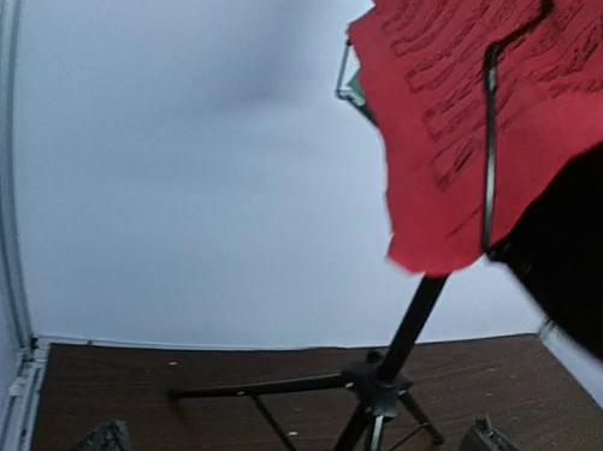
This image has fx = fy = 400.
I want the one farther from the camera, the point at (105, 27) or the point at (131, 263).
The point at (131, 263)
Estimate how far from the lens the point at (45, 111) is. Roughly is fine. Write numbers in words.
Sixteen inches
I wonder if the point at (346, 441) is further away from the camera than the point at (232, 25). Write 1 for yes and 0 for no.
0
